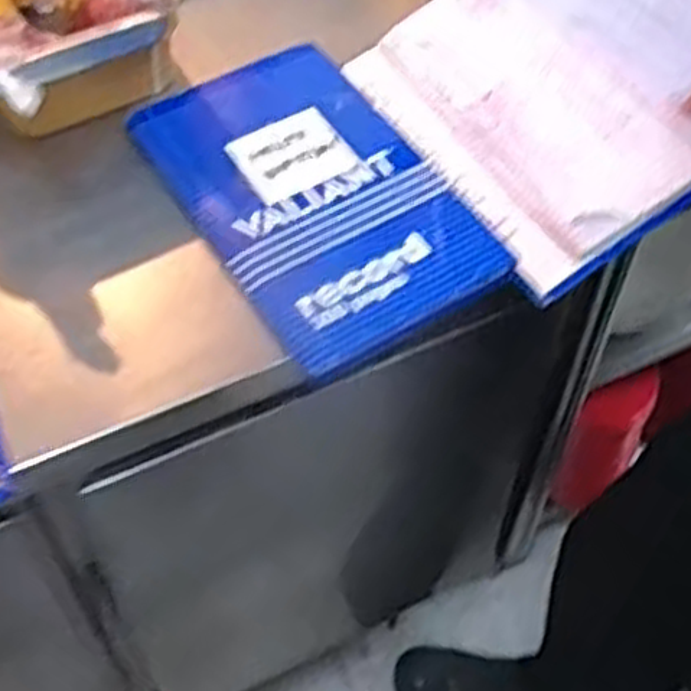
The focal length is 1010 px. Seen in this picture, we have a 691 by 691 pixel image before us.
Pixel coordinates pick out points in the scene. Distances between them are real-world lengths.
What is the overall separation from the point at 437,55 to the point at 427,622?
0.85 m

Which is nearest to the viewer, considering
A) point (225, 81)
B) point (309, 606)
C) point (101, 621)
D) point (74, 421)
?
point (74, 421)

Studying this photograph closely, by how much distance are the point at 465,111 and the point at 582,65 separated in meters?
0.10

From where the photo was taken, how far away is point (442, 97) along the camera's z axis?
818 mm

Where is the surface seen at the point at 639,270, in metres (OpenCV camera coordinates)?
(0.323, -0.083, 1.107)

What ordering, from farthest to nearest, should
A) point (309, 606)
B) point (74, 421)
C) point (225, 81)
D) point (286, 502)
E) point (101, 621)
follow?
point (309, 606), point (286, 502), point (101, 621), point (225, 81), point (74, 421)

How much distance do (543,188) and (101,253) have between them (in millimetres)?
334

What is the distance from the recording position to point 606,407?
1225 millimetres

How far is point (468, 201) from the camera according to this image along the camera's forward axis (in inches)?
30.10

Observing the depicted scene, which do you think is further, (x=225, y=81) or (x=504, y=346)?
(x=504, y=346)

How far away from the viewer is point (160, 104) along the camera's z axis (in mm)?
814

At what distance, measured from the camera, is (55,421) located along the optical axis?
666mm

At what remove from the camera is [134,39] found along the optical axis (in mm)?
735

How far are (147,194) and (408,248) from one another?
0.21 meters

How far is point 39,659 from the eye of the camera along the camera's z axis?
904 millimetres

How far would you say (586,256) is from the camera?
729 mm

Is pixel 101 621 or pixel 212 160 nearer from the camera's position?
pixel 212 160

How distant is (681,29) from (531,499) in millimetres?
658

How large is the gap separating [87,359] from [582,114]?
420 mm

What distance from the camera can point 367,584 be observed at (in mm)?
1259

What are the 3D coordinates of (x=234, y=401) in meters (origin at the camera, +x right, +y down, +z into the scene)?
(-0.078, 0.039, 0.714)

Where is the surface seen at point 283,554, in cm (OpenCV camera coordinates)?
(-6.8, 22.9, 113.8)

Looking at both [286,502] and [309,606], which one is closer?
[286,502]
